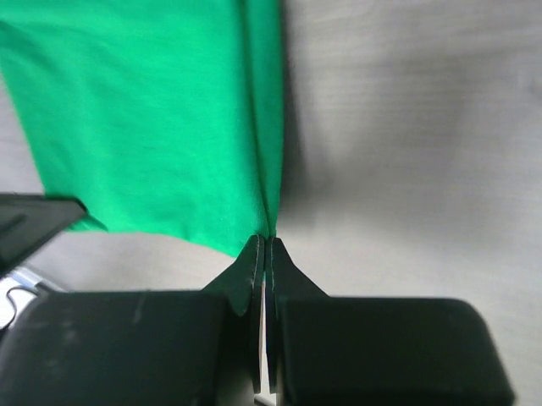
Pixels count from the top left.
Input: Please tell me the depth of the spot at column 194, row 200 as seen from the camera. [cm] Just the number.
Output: 19.6
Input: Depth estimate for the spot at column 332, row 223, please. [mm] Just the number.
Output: 171
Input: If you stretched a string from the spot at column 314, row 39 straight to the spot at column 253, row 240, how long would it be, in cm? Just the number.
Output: 8.5
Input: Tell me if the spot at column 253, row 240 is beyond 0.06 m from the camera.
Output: yes
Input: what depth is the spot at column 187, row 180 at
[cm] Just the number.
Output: 19.2
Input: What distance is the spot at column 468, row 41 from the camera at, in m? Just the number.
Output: 0.107
